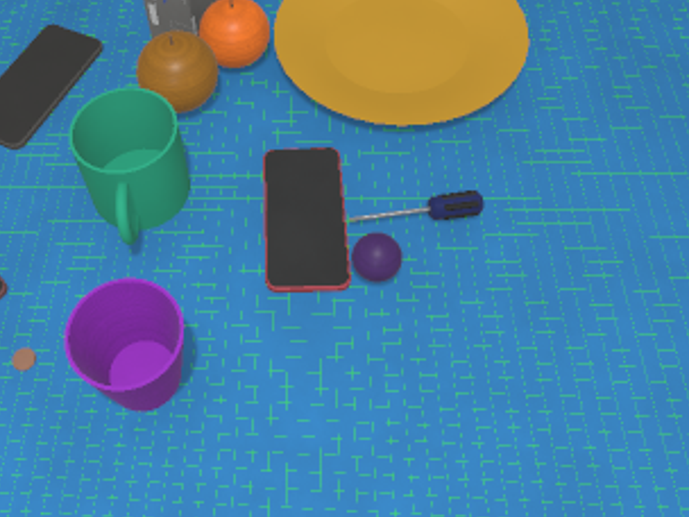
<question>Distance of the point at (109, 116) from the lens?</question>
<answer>approximately 62.3 centimeters</answer>
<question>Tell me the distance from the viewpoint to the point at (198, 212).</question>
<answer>approximately 64.8 centimeters</answer>
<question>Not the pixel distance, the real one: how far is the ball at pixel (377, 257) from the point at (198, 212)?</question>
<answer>approximately 16.7 centimeters</answer>
